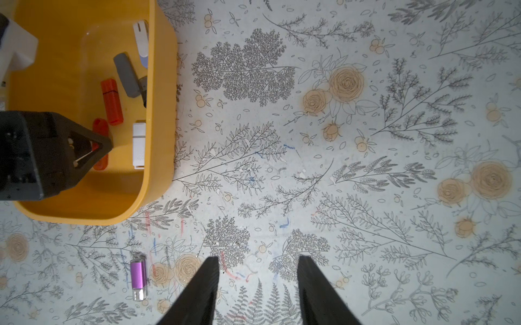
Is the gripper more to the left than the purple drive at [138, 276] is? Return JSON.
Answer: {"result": false}
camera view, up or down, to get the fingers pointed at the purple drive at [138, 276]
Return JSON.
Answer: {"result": "down"}
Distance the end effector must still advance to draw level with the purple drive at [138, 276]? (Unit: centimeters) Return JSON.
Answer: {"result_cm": 8.4}
